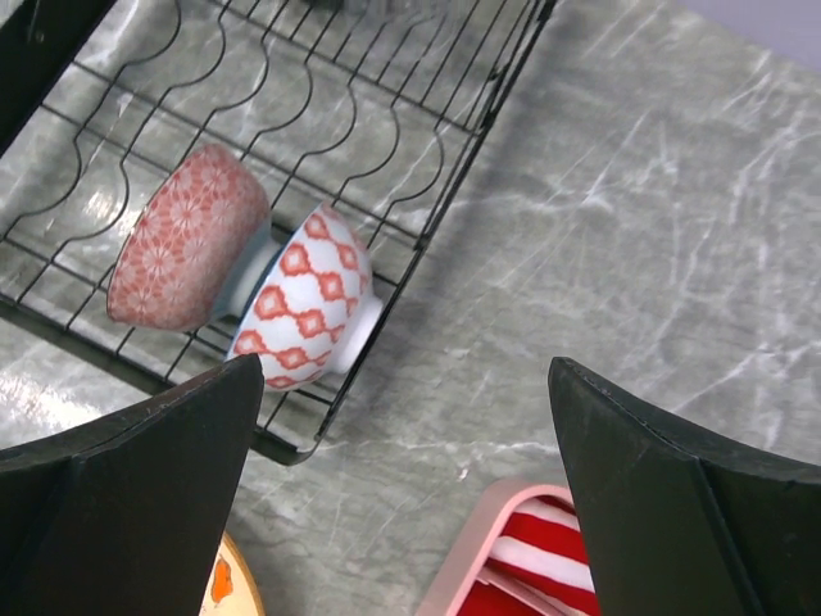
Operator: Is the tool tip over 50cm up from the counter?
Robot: Nope
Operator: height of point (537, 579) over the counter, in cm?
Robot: 6cm
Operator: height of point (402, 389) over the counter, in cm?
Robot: 0cm
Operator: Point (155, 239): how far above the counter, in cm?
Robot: 12cm
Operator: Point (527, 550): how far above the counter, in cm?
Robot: 6cm
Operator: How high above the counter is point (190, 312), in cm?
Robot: 9cm
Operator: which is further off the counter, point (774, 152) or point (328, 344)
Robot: Point (328, 344)
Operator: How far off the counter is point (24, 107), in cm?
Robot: 3cm
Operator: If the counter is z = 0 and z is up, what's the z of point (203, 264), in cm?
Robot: 11cm
